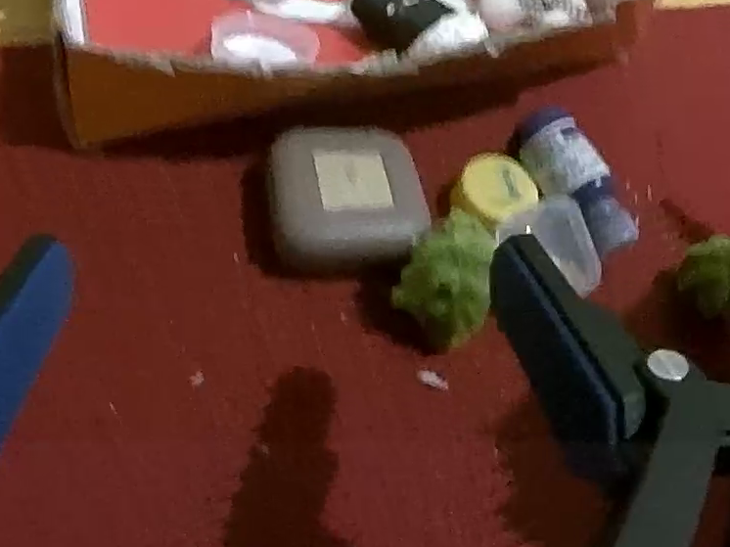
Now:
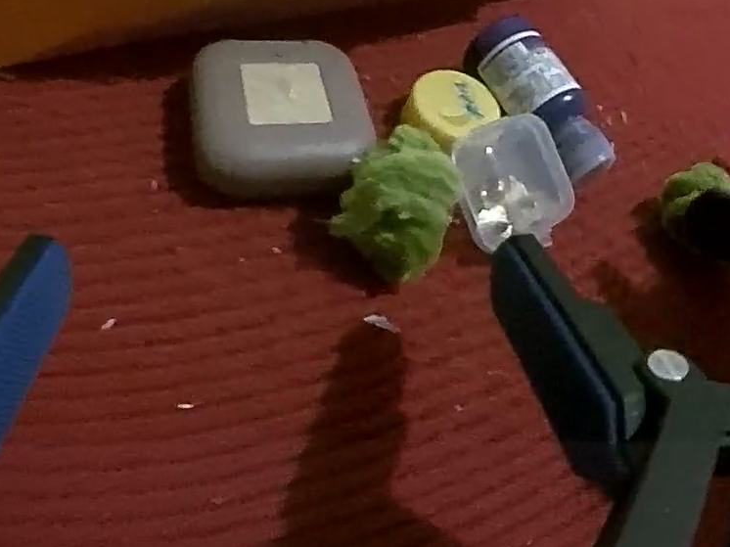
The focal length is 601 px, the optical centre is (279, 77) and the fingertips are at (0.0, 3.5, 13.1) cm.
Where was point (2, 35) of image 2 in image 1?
[96, 121]
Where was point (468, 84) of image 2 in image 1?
[510, 169]
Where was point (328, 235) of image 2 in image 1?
[389, 305]
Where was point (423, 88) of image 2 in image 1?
[471, 172]
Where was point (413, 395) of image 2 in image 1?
[458, 442]
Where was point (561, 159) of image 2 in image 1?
[591, 237]
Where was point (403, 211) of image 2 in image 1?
[454, 286]
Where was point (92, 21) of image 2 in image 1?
[181, 111]
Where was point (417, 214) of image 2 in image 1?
[466, 289]
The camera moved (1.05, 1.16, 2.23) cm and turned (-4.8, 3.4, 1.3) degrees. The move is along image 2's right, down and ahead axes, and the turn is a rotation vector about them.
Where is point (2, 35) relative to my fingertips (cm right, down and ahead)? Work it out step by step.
Match in image 1: (96, 121)
Lens distortion: too large to triangulate
Depth ≈ 16.4 cm
Right of the camera ≈ -8.2 cm
Down from the camera ≈ -1.2 cm
From the fingertips = (right, down, depth) − fingertips = (-8.2, -1.2, 16.4) − (0.0, 3.5, 13.1) = (-8.2, -4.7, 3.3) cm
Is that point where the fingertips would close? no
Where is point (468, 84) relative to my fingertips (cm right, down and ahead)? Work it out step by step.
Match in image 1: (510, 169)
Lens distortion: too large to triangulate
Depth ≈ 18.4 cm
Right of the camera ≈ 6.0 cm
Down from the camera ≈ 0.2 cm
From the fingertips = (right, down, depth) − fingertips = (6.0, 0.2, 18.4) − (0.0, 3.5, 13.1) = (6.0, -3.3, 5.3) cm
Is that point where the fingertips would close? no
